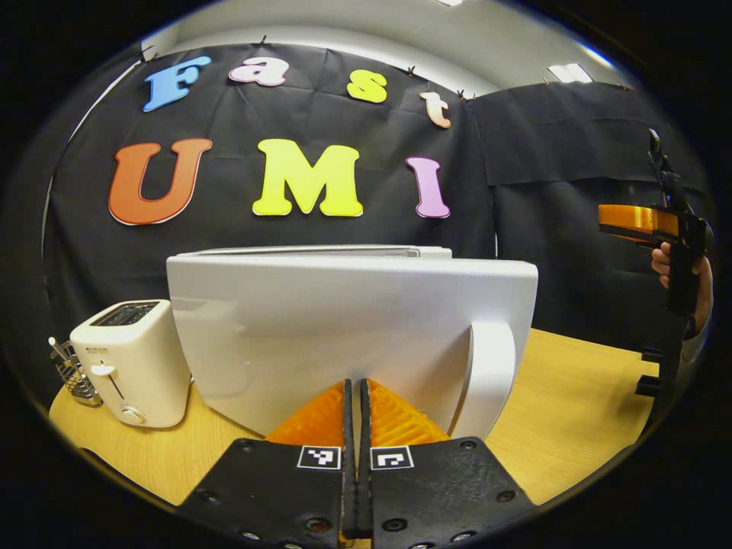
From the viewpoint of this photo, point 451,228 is 38.2 inches away.
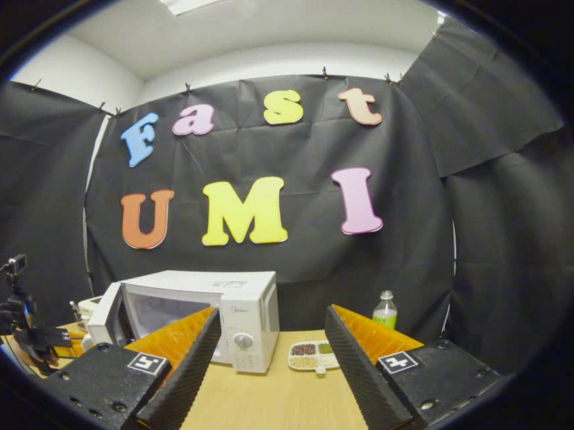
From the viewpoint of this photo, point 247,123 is 36.6 inches away.
